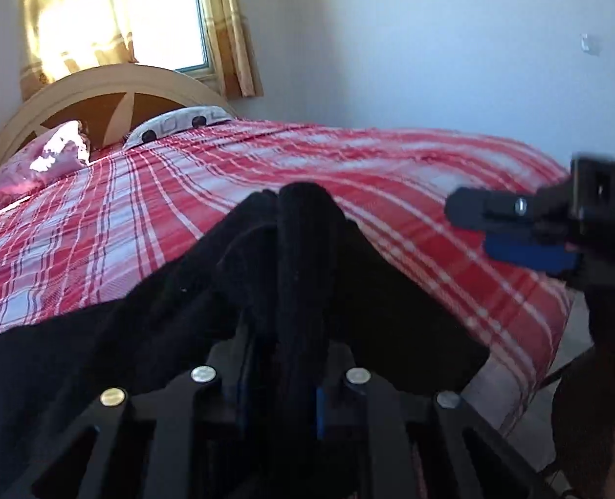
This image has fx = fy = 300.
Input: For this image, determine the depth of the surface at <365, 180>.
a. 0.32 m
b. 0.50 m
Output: a
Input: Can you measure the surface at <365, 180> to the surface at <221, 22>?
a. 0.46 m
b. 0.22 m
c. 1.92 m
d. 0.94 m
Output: c
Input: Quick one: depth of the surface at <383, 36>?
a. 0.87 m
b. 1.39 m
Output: b
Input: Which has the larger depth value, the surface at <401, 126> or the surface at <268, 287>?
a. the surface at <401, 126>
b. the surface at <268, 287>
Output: a
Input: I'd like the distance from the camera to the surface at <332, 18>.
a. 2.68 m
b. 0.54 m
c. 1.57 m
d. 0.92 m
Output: c
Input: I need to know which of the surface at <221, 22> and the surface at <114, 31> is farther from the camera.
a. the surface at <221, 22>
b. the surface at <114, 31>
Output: a
